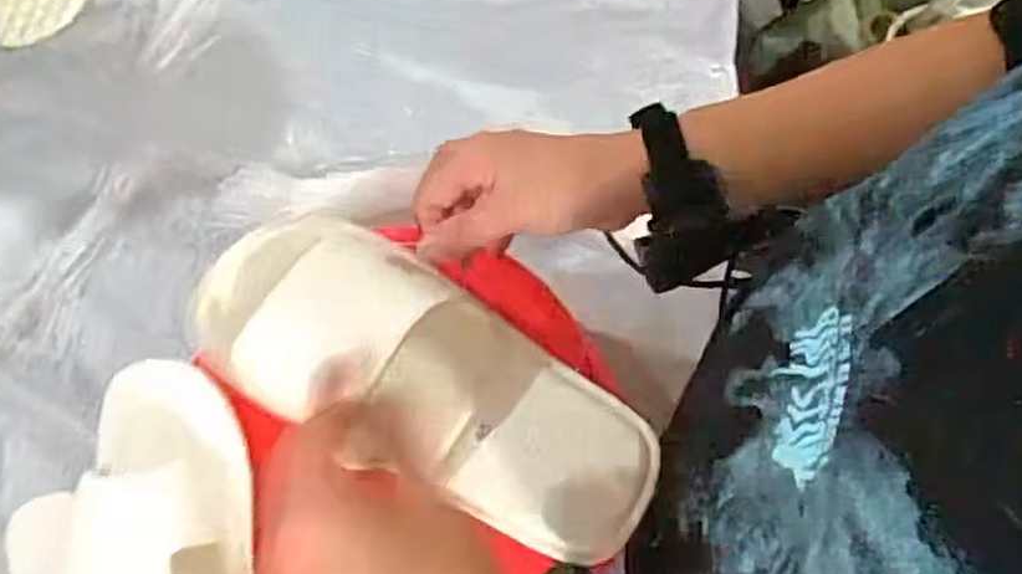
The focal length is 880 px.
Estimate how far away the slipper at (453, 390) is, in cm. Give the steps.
Opposite edges: (205, 273), (650, 501)
Actual size across the view ≈ 27.2 cm
Size in the image = √((650 − 205)² + (501 − 273)²) = 500 px
Depth = focal length × actual size ÷ size in the image = 880 × 27.2 ÷ 500 = 47.9 cm
